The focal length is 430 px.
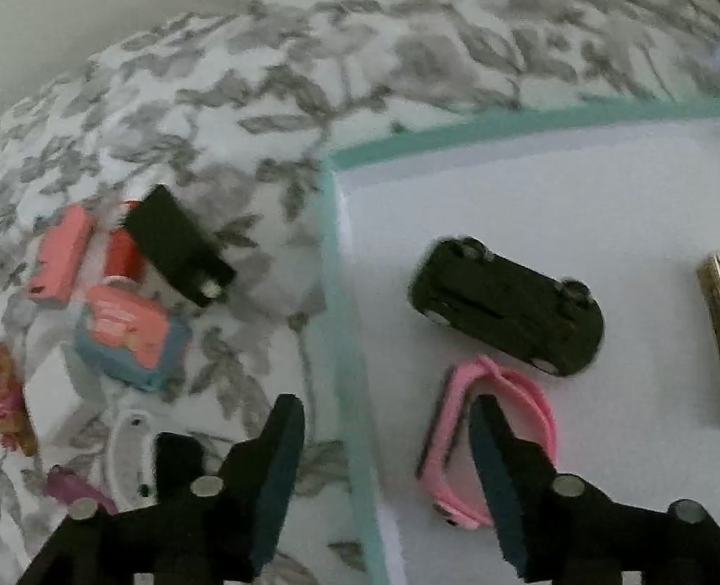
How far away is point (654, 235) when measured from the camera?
0.554ft

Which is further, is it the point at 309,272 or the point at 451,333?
the point at 309,272

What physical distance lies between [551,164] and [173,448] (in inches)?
8.63

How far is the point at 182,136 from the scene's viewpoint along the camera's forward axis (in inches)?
10.30

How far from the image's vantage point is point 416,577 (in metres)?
0.137

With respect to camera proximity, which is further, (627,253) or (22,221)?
(22,221)

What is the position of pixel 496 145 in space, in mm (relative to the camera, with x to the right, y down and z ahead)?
(66, -72, 192)

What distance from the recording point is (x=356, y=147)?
0.187m

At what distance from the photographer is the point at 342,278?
0.571 ft

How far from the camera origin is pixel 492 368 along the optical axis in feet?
0.473

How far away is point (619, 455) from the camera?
138 mm

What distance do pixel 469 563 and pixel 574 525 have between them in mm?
95

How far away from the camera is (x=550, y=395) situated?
0.154 m

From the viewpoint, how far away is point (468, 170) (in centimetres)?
20.2

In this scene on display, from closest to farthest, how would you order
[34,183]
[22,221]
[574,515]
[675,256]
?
1. [574,515]
2. [675,256]
3. [22,221]
4. [34,183]

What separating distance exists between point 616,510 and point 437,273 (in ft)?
0.353

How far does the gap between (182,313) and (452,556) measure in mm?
170

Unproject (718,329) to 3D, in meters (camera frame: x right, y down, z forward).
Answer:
(0.158, 0.016, 0.140)

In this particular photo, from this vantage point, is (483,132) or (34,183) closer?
(483,132)

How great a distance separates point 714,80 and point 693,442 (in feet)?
0.844

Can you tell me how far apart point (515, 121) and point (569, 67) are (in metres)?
0.098

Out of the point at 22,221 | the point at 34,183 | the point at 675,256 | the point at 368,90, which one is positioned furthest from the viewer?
the point at 34,183

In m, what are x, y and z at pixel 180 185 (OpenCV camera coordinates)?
(-0.111, -0.066, 0.243)
